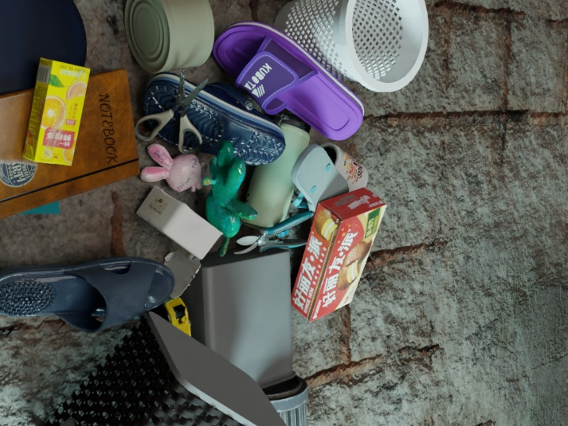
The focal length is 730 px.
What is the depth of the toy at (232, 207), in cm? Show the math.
Edges: (227, 141), (220, 256)
Actual size across the view: about 17.8 cm
Size in the image = sqrt((227 - 220)^2 + (256 - 141)^2) = 115 px
Depth = focal length * actual size / size in the image = 730 * 17.8 / 115 = 113.0 cm
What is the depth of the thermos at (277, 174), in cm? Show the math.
Edges: (291, 114), (257, 227)
Actual size across the view: about 20.1 cm
Size in the image = sqrt((291 - 257)^2 + (227 - 114)^2) = 118 px
Depth = focal length * actual size / size in the image = 730 * 20.1 / 118 = 124.3 cm
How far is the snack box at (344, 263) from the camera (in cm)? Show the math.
Edges: (361, 187), (312, 321)
Actual size across the view: about 25.1 cm
Size in the image = sqrt((361 - 312)^2 + (321 - 187)^2) = 143 px
Depth = focal length * actual size / size in the image = 730 * 25.1 / 143 = 128.1 cm
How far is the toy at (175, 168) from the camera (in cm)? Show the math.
Edges: (142, 169), (202, 187)
Actual size across the view: about 9.8 cm
Size in the image = sqrt((202 - 142)^2 + (187 - 169)^2) = 63 px
Depth = focal length * actual size / size in the image = 730 * 9.8 / 63 = 113.6 cm
